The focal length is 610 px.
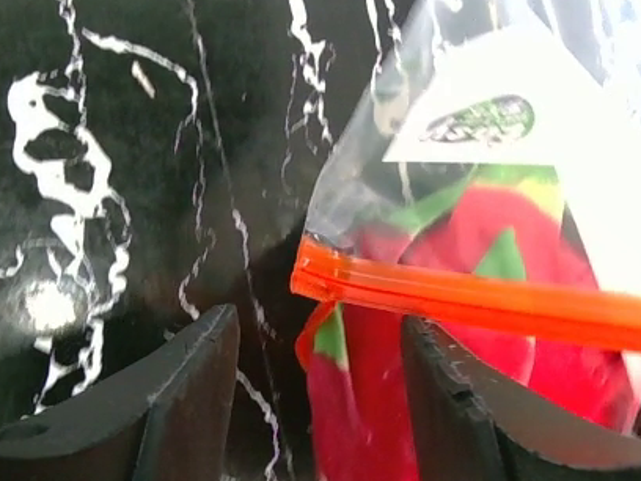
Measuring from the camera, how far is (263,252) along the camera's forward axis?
21.3 centimetres

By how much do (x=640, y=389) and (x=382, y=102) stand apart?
147mm

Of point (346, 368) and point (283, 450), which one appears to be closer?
point (346, 368)

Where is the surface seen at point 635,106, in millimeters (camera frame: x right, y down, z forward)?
(186, -79, 359)

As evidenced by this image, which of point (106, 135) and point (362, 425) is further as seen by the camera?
point (106, 135)

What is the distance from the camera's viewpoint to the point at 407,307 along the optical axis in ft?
0.459

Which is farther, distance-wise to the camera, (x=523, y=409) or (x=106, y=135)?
(x=106, y=135)

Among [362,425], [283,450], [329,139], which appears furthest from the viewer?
[329,139]

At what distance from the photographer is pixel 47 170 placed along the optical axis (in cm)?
18.0

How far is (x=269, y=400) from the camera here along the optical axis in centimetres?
20.8

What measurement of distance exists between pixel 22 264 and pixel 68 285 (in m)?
0.014

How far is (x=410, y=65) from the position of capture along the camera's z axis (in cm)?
25.8

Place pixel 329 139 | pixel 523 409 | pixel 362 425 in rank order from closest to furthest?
1. pixel 523 409
2. pixel 362 425
3. pixel 329 139

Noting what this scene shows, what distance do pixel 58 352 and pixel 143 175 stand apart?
2.34 inches

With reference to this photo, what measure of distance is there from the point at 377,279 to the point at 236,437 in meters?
0.090

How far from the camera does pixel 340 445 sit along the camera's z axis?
0.172 metres

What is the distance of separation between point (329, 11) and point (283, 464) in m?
0.169

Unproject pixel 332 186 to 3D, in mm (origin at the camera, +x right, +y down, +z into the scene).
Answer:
(4, -20, 230)

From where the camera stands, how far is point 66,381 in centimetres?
17.6

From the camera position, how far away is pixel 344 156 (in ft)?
0.771

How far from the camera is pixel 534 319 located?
4.89 inches

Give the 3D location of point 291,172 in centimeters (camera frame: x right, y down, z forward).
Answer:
(-1.0, -2.5, 22.2)

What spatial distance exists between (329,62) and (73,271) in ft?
0.400
